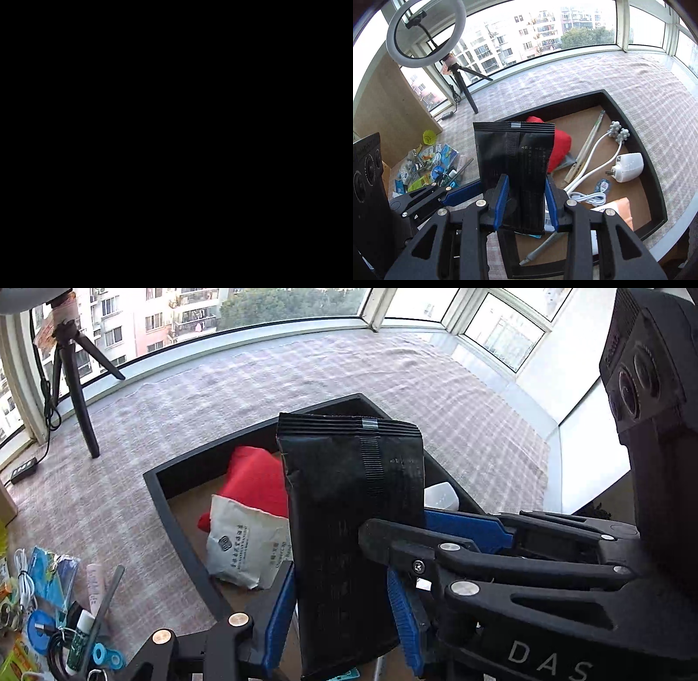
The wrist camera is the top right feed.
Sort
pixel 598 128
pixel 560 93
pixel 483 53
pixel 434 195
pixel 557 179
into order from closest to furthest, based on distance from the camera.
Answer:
pixel 434 195
pixel 557 179
pixel 598 128
pixel 560 93
pixel 483 53

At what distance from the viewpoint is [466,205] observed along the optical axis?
0.28 meters

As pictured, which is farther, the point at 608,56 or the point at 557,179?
the point at 608,56

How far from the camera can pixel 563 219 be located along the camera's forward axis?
0.07 metres

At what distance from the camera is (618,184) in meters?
0.21

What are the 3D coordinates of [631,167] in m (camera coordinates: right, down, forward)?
(0.186, 0.041, 0.176)

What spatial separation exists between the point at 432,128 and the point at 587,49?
75.1 cm

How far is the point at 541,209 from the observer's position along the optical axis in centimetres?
12.4

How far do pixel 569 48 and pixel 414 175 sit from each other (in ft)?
2.76

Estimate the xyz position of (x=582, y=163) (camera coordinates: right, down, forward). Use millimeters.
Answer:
(118, 41, 258)

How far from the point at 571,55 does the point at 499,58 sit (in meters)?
0.31

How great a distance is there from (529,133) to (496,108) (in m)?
0.33

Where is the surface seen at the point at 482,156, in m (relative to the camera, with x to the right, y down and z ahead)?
(-0.043, 0.013, 0.128)

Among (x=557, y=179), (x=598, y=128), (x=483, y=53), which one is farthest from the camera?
(x=483, y=53)

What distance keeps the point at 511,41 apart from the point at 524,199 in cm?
53.1

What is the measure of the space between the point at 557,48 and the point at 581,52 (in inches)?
4.40

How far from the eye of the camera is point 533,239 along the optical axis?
0.21 metres

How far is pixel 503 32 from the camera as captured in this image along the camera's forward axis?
0.36 metres

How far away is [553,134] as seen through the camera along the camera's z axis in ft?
0.36

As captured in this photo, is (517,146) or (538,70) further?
(538,70)

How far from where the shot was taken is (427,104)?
484 millimetres

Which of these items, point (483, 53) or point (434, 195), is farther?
point (483, 53)

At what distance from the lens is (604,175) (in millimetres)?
233
